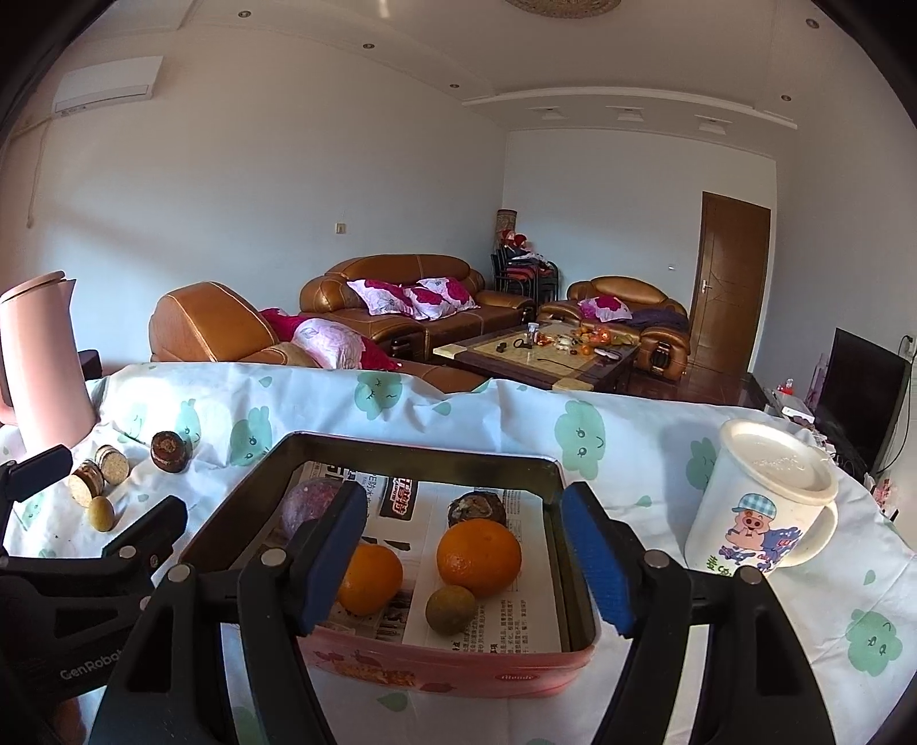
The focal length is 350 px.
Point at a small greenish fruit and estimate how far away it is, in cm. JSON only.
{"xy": [450, 609], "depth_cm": 14.7}
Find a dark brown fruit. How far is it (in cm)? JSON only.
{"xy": [477, 509], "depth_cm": 21.6}
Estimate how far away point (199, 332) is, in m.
0.94
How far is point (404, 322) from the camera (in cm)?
220.4
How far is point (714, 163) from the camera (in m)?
2.62
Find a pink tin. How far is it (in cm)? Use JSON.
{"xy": [459, 671], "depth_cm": 10.7}
